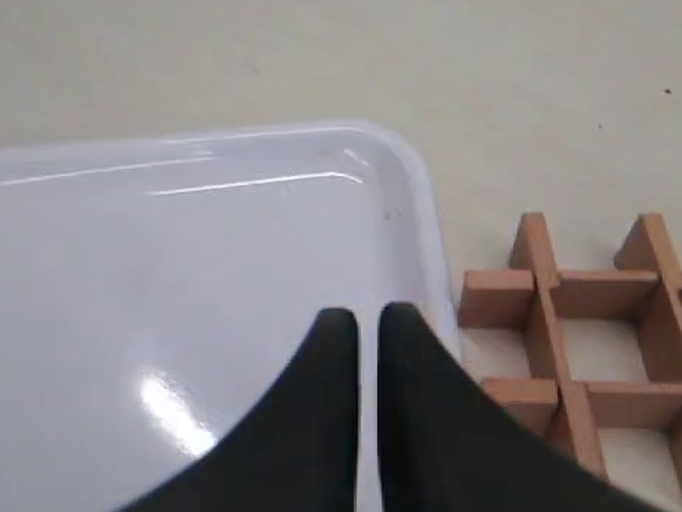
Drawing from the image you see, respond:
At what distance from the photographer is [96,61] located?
289 mm

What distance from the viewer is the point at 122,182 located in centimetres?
25.1

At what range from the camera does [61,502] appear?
196 millimetres

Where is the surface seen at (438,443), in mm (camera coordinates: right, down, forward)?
(10, 19, 77)

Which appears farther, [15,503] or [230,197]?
[230,197]

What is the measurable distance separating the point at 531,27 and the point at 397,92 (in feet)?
0.215

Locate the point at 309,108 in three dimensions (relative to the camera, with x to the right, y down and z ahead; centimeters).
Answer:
(-1.2, -5.5, 26.9)

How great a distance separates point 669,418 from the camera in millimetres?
189

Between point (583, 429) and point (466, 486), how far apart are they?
120 mm

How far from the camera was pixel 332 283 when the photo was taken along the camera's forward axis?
22.7 centimetres

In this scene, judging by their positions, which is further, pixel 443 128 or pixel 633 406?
pixel 443 128

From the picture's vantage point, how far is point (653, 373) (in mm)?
203

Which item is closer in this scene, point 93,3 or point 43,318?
point 43,318

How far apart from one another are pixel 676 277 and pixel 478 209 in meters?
0.066

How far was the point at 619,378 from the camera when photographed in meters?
0.207

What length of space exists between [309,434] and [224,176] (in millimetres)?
181

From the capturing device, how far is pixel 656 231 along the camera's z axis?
203 mm

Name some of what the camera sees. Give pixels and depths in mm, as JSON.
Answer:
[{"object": "puzzle", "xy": [616, 344], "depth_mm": 212}, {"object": "tray", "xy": [92, 307], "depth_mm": 226}]
